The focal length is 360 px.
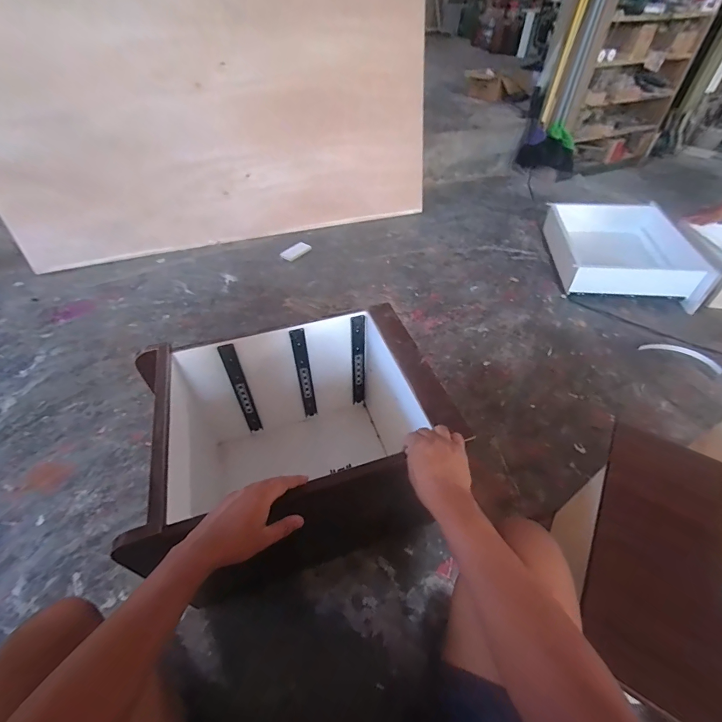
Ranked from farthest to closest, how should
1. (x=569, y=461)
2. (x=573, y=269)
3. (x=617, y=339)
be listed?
1. (x=573, y=269)
2. (x=617, y=339)
3. (x=569, y=461)

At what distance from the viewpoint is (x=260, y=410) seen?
1064mm

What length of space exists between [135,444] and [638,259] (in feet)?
7.222

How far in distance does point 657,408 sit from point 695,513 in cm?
87.1

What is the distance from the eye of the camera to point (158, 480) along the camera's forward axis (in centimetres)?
56.5

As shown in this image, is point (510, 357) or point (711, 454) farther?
point (510, 357)

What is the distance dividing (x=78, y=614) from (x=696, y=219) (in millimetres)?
2776

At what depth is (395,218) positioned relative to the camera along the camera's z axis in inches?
91.54

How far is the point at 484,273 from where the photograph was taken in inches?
70.88

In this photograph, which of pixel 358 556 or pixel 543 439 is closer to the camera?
pixel 358 556

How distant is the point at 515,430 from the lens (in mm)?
1154

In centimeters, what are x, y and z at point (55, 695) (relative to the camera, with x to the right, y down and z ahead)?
(-28.9, 31.6, 34.0)

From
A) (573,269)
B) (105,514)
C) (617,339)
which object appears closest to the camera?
(105,514)

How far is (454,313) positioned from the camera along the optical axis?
5.092 ft

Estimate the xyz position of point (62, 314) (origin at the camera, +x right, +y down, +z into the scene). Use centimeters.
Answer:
(-133.2, -20.8, 160.4)

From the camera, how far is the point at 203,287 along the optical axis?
5.820 ft

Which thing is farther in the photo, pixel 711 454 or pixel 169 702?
pixel 711 454

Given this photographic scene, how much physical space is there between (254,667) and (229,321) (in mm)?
1156

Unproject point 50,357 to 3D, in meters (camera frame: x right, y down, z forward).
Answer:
(-1.207, -0.014, 1.396)

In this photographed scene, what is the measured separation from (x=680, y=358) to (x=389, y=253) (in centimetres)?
133.5

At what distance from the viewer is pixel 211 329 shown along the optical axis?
1474 millimetres

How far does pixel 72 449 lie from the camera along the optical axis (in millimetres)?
1117

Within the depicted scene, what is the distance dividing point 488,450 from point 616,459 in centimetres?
49.3
